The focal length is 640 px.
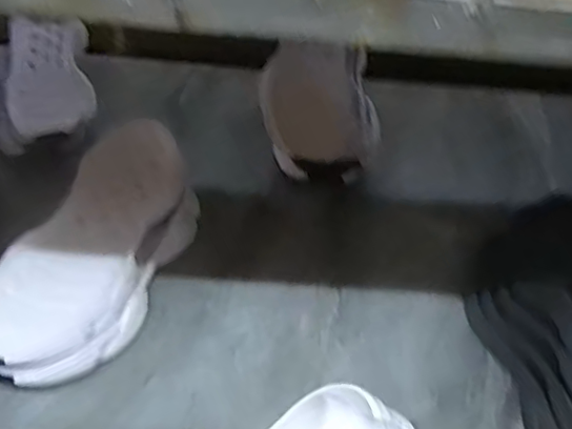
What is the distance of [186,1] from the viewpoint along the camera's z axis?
27.2 centimetres

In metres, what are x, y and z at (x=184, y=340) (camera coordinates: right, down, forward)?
(-0.094, 0.116, 0.590)

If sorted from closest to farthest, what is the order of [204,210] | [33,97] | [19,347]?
[19,347] < [204,210] < [33,97]

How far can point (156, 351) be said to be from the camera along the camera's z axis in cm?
57.6

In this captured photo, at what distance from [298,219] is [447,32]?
18.81 inches

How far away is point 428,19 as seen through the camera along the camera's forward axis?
0.904 ft

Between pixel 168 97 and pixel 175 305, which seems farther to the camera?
pixel 168 97

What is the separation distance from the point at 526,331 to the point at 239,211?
13.34 inches

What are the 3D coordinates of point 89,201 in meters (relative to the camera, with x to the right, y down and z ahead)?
(-0.188, -0.013, 0.614)

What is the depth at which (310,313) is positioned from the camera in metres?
0.63

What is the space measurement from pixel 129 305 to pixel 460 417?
308 millimetres

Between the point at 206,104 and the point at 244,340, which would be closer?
the point at 244,340

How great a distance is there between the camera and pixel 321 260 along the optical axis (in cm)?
72.3

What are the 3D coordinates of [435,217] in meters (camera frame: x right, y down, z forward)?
(0.172, 0.003, 0.728)

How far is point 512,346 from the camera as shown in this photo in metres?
0.56

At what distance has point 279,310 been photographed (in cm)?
62.8

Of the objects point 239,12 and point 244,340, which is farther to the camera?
point 244,340

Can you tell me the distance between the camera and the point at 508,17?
275mm

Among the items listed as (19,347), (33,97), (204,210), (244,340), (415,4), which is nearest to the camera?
(415,4)

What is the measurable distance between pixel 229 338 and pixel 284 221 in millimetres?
186

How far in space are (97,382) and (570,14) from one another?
1.499 feet

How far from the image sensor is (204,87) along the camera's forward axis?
923 millimetres

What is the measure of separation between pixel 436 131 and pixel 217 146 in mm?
374
